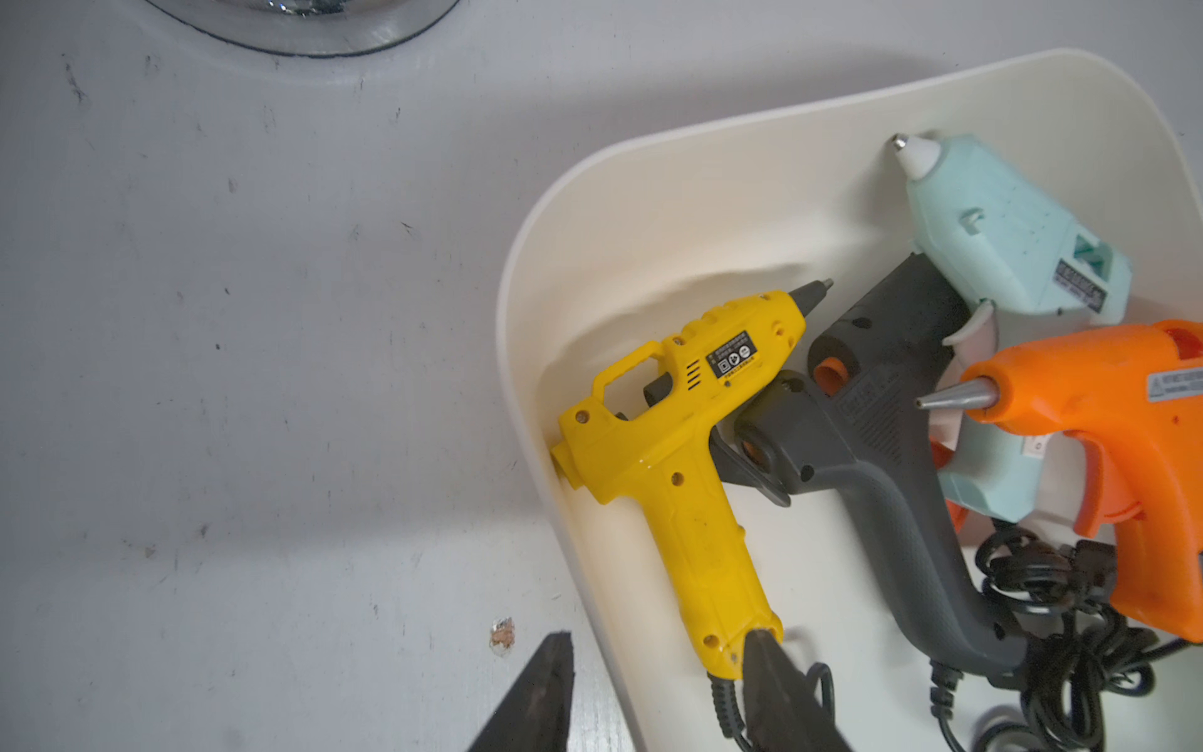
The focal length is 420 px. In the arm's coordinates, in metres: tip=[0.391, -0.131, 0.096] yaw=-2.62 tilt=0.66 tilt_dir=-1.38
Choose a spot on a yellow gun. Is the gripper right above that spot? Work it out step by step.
Yellow gun: at (645, 458)
Going straight down, the gripper lands at: (569, 548)
Error right in the picture ≈ 0.022 m
Error up in the picture ≈ 0.034 m
Picture right, in the arm's axes = (cos(yaw), sin(yaw)) = (cos(-2.62), sin(-2.62)) = (-0.867, -0.498)
Picture up, in the arm's axes = (-sin(yaw), cos(yaw)) = (0.498, -0.867)
Move = error right * picture right + error up * picture up = 0.022 * (-0.867, -0.498) + 0.034 * (0.498, -0.867) = (-0.002, -0.040) m
Target = tip + move = (0.391, -0.131) + (-0.002, -0.040) = (0.389, -0.171) m
Length of the move = sqrt((-0.002)^2 + (-0.040)^2) = 0.040 m
Lined up (within 0.02 m)? 0.040 >= 0.02, so no
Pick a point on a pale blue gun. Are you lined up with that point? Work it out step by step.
Pale blue gun: at (1046, 280)
Going straight down, the gripper lands at: (569, 548)
Error right in the picture ≈ 0.170 m
Error up in the picture ≈ 0.095 m
Picture right, in the arm's axes = (cos(yaw), sin(yaw)) = (cos(-2.62), sin(-2.62)) = (-0.867, -0.498)
Picture up, in the arm's axes = (-sin(yaw), cos(yaw)) = (0.498, -0.867)
Move = error right * picture right + error up * picture up = 0.170 * (-0.867, -0.498) + 0.095 * (0.498, -0.867) = (-0.100, -0.167) m
Target = tip + move = (0.391, -0.131) + (-0.100, -0.167) = (0.291, -0.298) m
Length of the move = sqrt((-0.100)^2 + (-0.167)^2) = 0.195 m
Lined up (within 0.02 m)? 0.195 >= 0.02, so no
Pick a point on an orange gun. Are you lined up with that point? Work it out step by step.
Orange gun: at (1109, 385)
Going straight down, the gripper lands at: (569, 548)
Error right in the picture ≈ 0.173 m
Error up in the picture ≈ 0.056 m
Picture right, in the arm's axes = (cos(yaw), sin(yaw)) = (cos(-2.62), sin(-2.62)) = (-0.867, -0.498)
Picture up, in the arm's axes = (-sin(yaw), cos(yaw)) = (0.498, -0.867)
Move = error right * picture right + error up * picture up = 0.173 * (-0.867, -0.498) + 0.056 * (0.498, -0.867) = (-0.122, -0.135) m
Target = tip + move = (0.391, -0.131) + (-0.122, -0.135) = (0.269, -0.266) m
Length of the move = sqrt((-0.122)^2 + (-0.135)^2) = 0.182 m
Lined up (within 0.02 m)? 0.182 >= 0.02, so no
